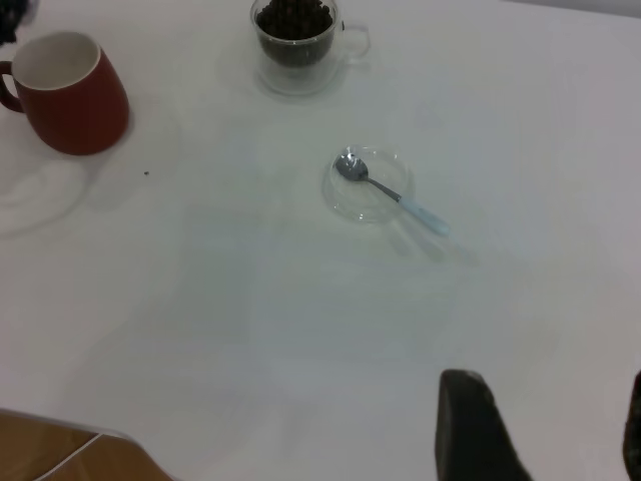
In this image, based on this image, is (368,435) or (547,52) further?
(547,52)

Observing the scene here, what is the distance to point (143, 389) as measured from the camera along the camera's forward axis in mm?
472

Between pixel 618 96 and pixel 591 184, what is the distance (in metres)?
0.12

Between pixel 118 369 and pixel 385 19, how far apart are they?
472 millimetres

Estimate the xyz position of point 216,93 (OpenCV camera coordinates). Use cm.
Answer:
(-10.2, -15.9, 63.4)

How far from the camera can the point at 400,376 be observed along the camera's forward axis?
0.48 metres

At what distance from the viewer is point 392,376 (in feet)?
1.56

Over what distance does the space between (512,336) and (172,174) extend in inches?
13.26

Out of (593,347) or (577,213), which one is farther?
(577,213)

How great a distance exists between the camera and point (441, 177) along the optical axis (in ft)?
1.89

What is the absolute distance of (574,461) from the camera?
443mm

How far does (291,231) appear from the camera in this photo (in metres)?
0.55

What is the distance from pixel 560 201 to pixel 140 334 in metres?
0.39

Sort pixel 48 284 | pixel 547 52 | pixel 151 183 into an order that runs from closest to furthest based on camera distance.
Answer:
pixel 48 284, pixel 151 183, pixel 547 52

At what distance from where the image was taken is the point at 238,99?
0.63 meters

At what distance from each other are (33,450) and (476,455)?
4.107ft

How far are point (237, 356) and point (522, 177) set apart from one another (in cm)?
31.1

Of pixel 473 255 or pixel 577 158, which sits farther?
pixel 577 158

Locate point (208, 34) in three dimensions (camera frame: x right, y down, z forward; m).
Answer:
(-0.118, -0.235, 0.680)

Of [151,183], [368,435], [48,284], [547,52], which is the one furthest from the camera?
[547,52]

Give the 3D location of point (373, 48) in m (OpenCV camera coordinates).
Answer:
(0.063, -0.216, 0.668)

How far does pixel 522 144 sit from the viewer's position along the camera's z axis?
59.7 centimetres

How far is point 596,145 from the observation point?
59.5 cm
